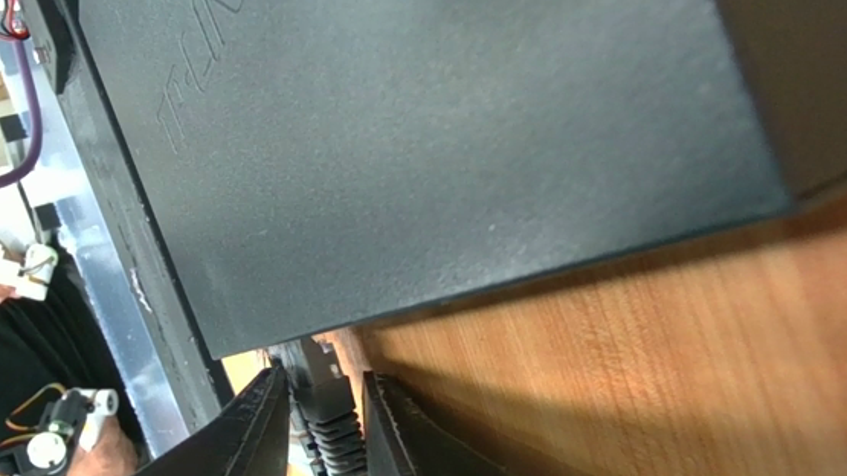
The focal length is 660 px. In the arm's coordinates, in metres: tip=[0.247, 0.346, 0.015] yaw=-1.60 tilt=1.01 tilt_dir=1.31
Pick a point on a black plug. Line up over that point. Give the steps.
Black plug: at (325, 420)
Spot straight below the gripper: (334, 382)
Offset right in the image ≈ 0.007 m
Offset up in the image ≈ -0.002 m
Image right, in the arm's axes = (cos(yaw), sin(yaw)) = (cos(-1.60), sin(-1.60)) = (-0.029, -1.000)
Image up, in the arm's axes = (-sin(yaw), cos(yaw)) = (1.000, -0.029)
Move = offset right × image right + offset up × image up = 0.007 × (-0.029, -1.000) + (-0.002) × (1.000, -0.029) = (-0.002, -0.007) m
New position = tip + move = (0.247, 0.346) + (-0.002, -0.007) = (0.245, 0.339) m
Length of the move = √((-0.002)² + (-0.007)²) = 0.007 m
Lined up to begin with (within 0.02 m)? 0.007 < 0.02, so yes
